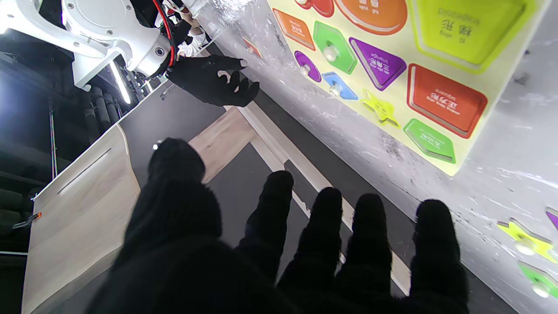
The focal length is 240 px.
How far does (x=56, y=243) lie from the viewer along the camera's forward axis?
2.802 feet

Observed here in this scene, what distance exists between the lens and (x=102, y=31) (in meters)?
0.312

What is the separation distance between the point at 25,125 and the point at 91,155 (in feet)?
6.832

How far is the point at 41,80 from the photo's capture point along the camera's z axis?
250.8cm

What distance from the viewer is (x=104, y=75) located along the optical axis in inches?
111.10

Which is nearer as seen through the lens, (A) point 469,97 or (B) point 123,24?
(A) point 469,97

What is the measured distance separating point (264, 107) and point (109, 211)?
2.113ft

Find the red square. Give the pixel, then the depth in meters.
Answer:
(447, 99), 0.150 meters

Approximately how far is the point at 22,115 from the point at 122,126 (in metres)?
2.131

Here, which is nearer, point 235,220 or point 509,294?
point 509,294

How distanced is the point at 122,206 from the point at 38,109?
8.440ft

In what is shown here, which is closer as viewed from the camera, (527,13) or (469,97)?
(527,13)

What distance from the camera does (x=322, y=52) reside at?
0.229 metres

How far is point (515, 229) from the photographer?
0.193 meters

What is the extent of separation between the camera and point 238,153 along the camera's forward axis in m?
0.767

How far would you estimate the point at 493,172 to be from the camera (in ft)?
0.544

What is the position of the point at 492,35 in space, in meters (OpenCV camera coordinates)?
(0.093, -0.052, 0.102)

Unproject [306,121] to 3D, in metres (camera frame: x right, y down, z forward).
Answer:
(0.051, -0.064, 0.474)
